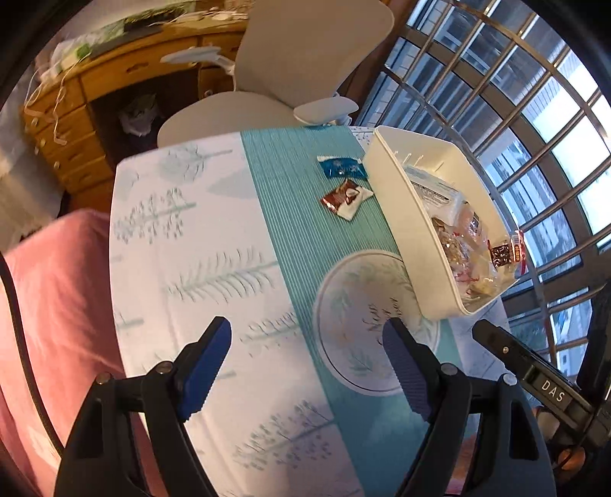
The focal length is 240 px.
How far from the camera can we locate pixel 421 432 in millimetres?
243

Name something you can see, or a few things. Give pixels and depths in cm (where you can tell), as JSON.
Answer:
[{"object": "brown-and-white packet", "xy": [346, 199], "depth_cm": 34.0}, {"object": "grey office chair", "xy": [298, 61], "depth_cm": 52.9}, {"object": "wooden desk", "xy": [115, 88]}, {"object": "pink cushion", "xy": [50, 306]}, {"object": "blue wrapper", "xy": [340, 167], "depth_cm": 36.0}, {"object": "white bin", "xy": [405, 226], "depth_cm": 31.4}]

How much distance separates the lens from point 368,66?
1.981ft

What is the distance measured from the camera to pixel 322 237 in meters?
0.323

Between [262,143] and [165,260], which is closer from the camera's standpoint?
[165,260]

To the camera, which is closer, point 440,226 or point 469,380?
point 469,380

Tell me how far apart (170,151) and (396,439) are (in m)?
0.560

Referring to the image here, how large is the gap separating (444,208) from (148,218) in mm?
447

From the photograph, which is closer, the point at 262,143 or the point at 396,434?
the point at 396,434

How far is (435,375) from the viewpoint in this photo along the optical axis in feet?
0.229

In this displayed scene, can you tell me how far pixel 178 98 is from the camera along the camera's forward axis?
3.118 feet

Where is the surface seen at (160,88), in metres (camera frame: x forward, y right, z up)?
(0.878, -0.817, 0.964)

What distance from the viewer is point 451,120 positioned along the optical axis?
1.598 ft

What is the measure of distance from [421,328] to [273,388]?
0.221 metres

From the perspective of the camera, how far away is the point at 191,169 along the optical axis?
1.044ft

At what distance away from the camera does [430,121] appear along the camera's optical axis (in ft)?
1.827

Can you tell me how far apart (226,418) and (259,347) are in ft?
0.314

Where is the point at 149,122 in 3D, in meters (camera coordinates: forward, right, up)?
(0.928, -0.861, 0.757)
